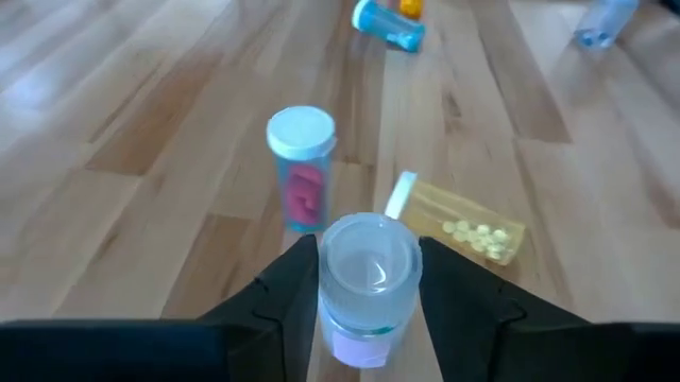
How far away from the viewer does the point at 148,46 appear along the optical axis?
0.288 m

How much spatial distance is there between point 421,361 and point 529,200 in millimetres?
115

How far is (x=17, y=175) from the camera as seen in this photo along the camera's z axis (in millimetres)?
192

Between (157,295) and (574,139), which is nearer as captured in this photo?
(157,295)

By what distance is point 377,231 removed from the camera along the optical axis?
0.105 meters

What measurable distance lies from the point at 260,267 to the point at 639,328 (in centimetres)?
14.7

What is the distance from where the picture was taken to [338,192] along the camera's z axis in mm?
195

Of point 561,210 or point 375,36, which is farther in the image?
point 375,36

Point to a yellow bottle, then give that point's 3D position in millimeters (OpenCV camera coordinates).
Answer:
(457, 221), at (59, 14, 176)

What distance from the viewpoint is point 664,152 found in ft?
0.754

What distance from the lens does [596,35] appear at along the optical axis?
0.315 meters

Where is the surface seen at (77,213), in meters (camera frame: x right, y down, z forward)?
(-0.138, 0.010, 0.178)

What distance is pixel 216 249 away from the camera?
0.168m

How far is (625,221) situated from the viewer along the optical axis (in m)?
0.190

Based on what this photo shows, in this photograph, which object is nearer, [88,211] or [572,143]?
[88,211]

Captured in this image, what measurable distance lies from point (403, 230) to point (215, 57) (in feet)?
0.809

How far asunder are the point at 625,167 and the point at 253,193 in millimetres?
234

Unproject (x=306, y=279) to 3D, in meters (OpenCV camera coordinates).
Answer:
(-0.008, 0.019, 0.078)

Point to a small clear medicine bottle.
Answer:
(368,278)
